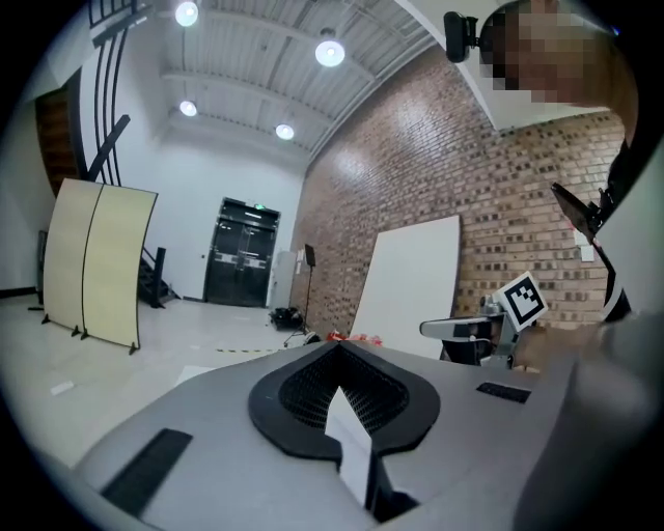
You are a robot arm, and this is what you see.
Question: Does the gap between the lens and the spot at (237, 340) exceed 400 centimetres?
Answer: no

Question: How far away does the spot at (341, 228) sit from the point where this was shot (centimetres)? A rough figure will do. Spell it out.
Answer: two hundred fifty-nine centimetres

Question: i need the depth for the spot at (316, 202)
[centimetres] A rough figure will do. Spell it out.
Answer: three hundred eighty-five centimetres

Question: Say how much deeper the spot at (220, 198) sits than the spot at (465, 170). [centimetres] A rough figure will do. Spell it out.
Answer: three hundred four centimetres

Question: Report the depth value at the spot at (285, 271). [centimetres] A rough figure will do. Spell it out.
Answer: four hundred thirty-three centimetres

